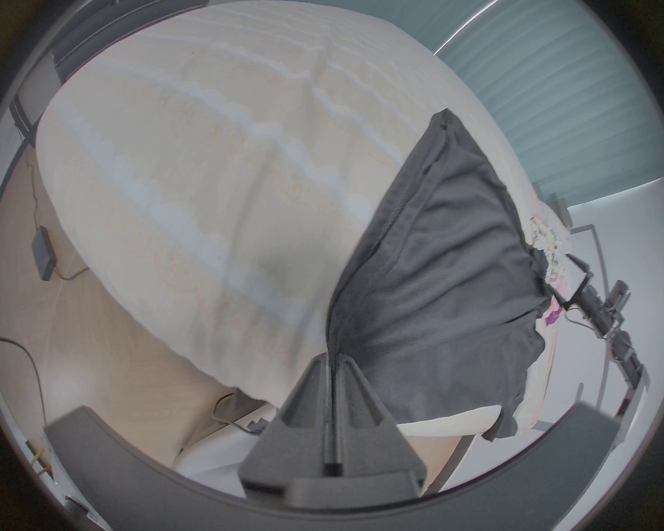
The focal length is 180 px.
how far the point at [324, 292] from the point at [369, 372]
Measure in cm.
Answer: Around 6.5 cm.
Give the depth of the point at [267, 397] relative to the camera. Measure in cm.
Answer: I'd say 8.8 cm.
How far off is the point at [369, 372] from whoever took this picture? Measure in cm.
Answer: Depth: 10.9 cm.
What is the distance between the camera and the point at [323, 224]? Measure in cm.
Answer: 10.4 cm, roughly.
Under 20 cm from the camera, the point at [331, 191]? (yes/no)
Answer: Yes
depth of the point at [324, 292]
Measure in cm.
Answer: The depth is 9.9 cm.
